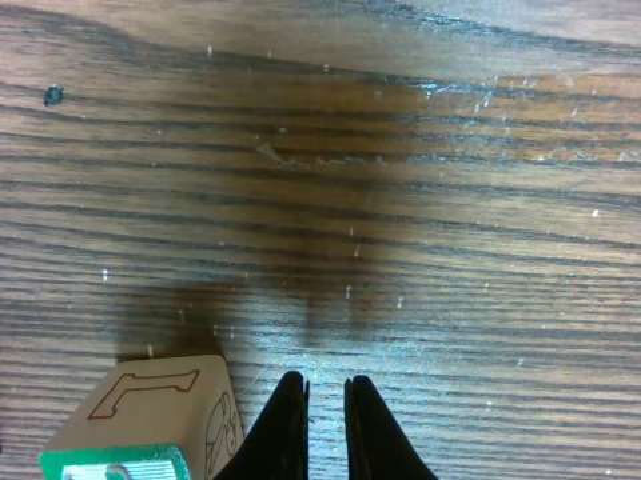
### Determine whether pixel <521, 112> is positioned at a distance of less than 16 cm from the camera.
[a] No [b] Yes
b

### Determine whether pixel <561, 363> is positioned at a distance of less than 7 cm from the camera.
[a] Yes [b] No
b

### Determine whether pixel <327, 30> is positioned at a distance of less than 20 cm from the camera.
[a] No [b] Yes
b

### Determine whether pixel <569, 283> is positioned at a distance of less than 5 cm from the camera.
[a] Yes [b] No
b

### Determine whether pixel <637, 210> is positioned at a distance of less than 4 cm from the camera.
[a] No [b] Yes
a

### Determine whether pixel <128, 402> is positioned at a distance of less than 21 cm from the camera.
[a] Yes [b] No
a

